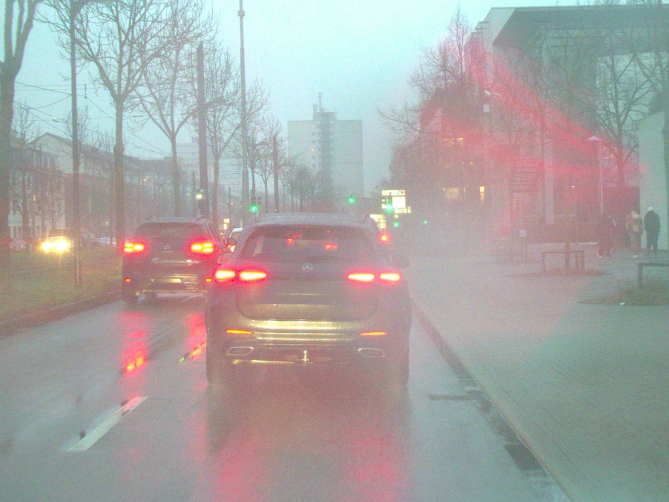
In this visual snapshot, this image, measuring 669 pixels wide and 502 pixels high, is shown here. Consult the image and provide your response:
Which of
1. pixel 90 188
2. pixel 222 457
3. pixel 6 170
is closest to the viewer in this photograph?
pixel 222 457

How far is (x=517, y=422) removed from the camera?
1114cm

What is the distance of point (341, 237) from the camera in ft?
40.7

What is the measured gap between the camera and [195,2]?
37325mm

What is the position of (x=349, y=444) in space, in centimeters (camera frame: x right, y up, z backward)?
(13, -161, -1229)

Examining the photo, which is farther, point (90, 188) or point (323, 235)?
point (90, 188)

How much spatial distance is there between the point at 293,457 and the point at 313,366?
77 centimetres

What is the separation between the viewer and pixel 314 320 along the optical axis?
1238 centimetres

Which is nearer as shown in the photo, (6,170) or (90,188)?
(6,170)

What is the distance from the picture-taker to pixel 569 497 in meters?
8.02

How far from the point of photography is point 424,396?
12.3 meters

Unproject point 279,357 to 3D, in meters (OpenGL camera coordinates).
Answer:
(-0.47, -0.90, -12.40)

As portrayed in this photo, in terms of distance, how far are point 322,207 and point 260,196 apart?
1.74ft

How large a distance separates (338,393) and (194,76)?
40483 mm

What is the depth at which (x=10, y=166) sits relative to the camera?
25.5 m

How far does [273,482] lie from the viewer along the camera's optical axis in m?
12.2

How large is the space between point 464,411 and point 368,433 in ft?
2.73

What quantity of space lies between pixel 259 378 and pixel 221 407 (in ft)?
1.38

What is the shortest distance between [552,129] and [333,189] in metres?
26.6

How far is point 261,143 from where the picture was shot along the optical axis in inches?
485

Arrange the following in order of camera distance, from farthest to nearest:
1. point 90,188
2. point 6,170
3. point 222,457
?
1. point 90,188
2. point 6,170
3. point 222,457

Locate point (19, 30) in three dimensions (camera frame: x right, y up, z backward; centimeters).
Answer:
(-547, 382, -2548)

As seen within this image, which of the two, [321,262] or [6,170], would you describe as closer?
[321,262]
